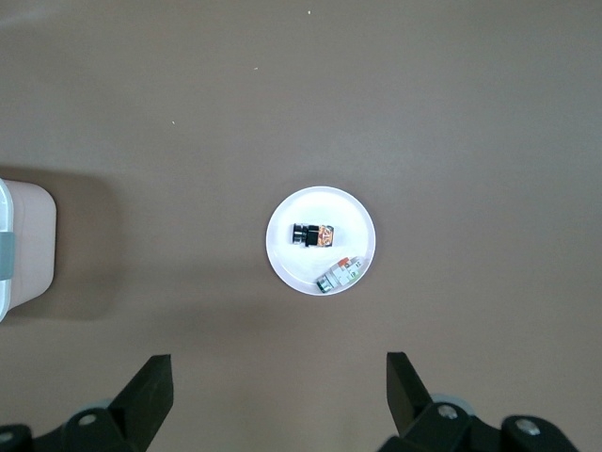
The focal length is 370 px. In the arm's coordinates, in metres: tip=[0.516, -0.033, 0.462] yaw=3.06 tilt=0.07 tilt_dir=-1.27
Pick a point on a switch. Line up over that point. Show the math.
Switch: pixel (312, 235)
Spot straight below the gripper: (301, 247)
Gap right in the picture ≈ 0.019 m
Gap up in the picture ≈ 0.022 m
Picture right, in the arm's axes = (cos(yaw), sin(yaw)) = (cos(3.06), sin(3.06)) = (-0.997, 0.082)
Picture up, in the arm's axes = (-sin(yaw), cos(yaw)) = (-0.082, -0.997)
Move = gap right × picture right + gap up × picture up = 0.019 × (-0.997, 0.082) + 0.022 × (-0.082, -0.997) = (-0.021, -0.020) m
Target = tip + move = (0.516, -0.033) + (-0.021, -0.020) = (0.495, -0.053) m
Distance to move = √((-0.021)² + (-0.020)²) = 0.029 m
Lined up before the move (within 0.02 m)? 0.029 ≥ 0.02, so no
